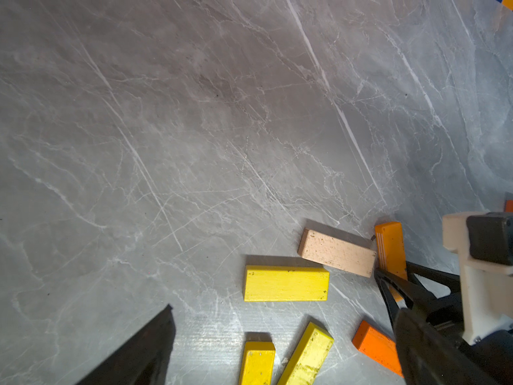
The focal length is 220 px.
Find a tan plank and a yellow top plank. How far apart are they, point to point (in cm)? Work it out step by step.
Tan plank: pixel (321, 249), depth ~ 23.8 cm
Yellow top plank: pixel (294, 384), depth ~ 23.1 cm
Gap across the image ~ 13.3 cm
Depth gap = 23.8 - 23.1 = 0.7 cm
Straight-line distance = sqrt(gap across the image**2 + depth gap**2) = sqrt(13.3**2 + 0.7**2) = 13.3 cm
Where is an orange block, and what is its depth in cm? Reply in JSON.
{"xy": [371, 342], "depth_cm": 25.6}
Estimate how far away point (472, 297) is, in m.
0.17
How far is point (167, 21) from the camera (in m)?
0.21
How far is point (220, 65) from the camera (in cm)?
22.0
